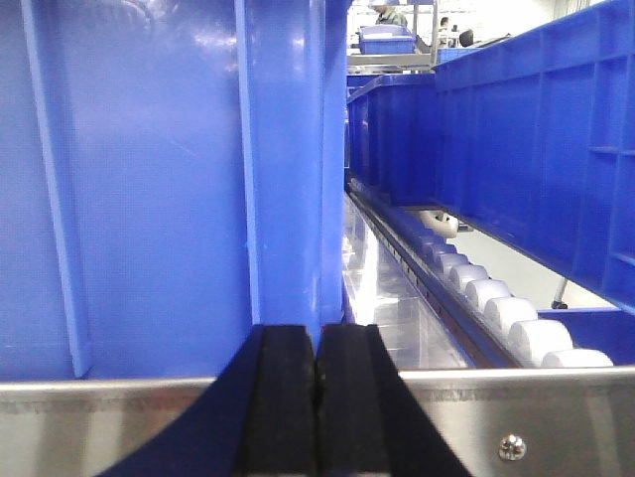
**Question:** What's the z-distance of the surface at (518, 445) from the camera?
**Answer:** 7.8 in

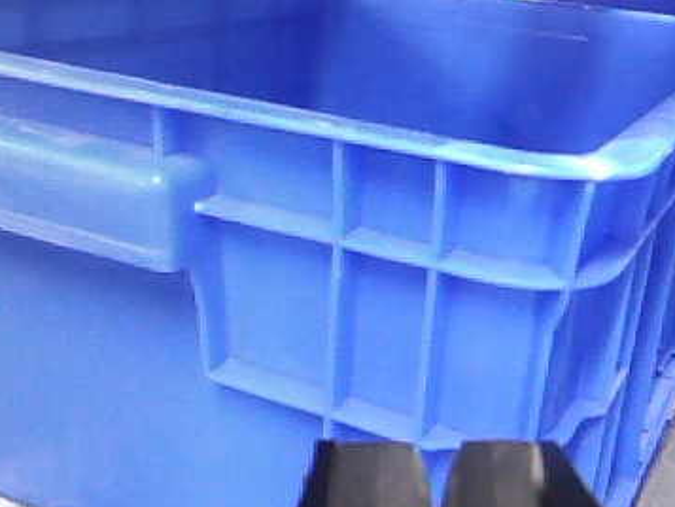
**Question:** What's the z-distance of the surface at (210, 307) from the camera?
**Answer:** 10.4 in

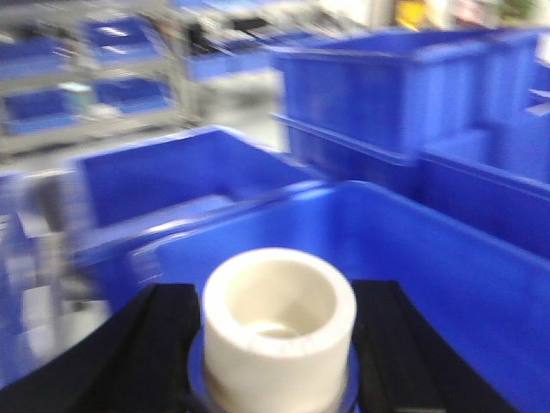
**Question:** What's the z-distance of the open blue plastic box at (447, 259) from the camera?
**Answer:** 19.4 in

